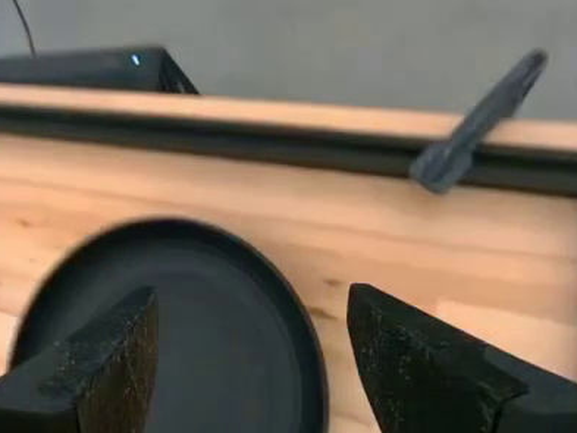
How far from the camera would you say the point at (x=379, y=28) is? Measure in inches. Format: JSON
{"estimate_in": 41.9}
From where this photo was taken, how far away is the point at (x=69, y=239)? Measure in inches. Format: JSON
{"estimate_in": 12.4}
Would you say the point at (x=357, y=333) is behind the point at (x=262, y=33), depth-wise, from the camera's view? Format: JSON
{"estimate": false}
Compare the depth of the point at (x=329, y=94) and the point at (x=275, y=377). Which is farther? Format: JSON
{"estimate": "point at (x=329, y=94)"}
Report the depth value at the point at (x=338, y=325). Measure in inches. Format: JSON
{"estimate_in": 10.8}
Let me check the distance from the point at (x=69, y=239) to the point at (x=379, y=28). Measure in inches. Format: JSON
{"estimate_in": 36.3}
